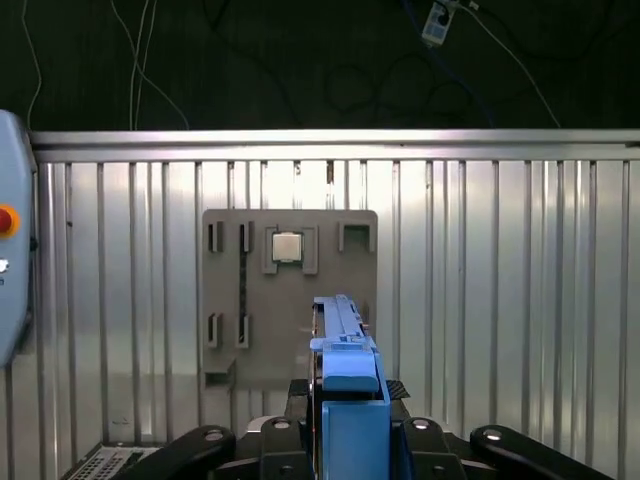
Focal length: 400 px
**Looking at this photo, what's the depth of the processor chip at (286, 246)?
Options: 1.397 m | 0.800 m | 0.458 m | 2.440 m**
0.458 m

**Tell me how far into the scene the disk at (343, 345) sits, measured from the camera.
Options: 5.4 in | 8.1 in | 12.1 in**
5.4 in

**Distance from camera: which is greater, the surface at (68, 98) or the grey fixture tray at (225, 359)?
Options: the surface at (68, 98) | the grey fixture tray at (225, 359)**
the surface at (68, 98)

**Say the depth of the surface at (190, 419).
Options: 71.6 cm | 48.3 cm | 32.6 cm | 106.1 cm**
48.3 cm

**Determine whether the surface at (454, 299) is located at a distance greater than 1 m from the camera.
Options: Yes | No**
No

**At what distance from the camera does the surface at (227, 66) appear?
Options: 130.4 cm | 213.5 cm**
130.4 cm

